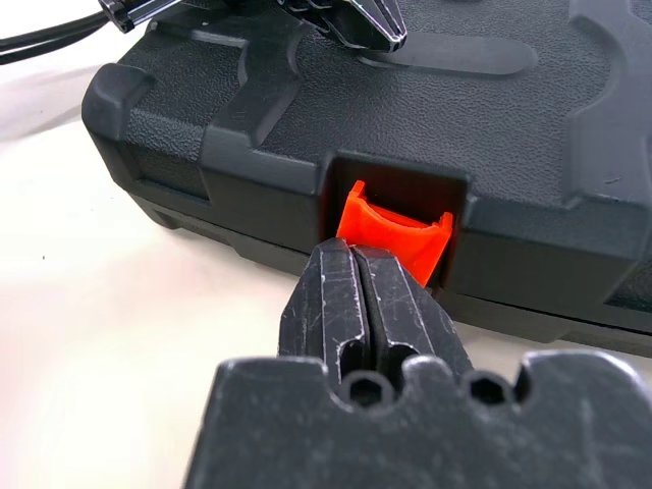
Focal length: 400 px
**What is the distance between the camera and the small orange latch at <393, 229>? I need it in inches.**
I'd say 3.7 in.

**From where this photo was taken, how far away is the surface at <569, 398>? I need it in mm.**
42 mm, roughly.

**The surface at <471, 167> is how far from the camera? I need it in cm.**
9.7 cm from the camera.

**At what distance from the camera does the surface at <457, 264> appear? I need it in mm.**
Depth: 104 mm.

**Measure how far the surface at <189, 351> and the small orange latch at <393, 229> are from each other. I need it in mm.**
It comes to 89 mm.

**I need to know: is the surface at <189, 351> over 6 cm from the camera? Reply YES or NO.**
YES

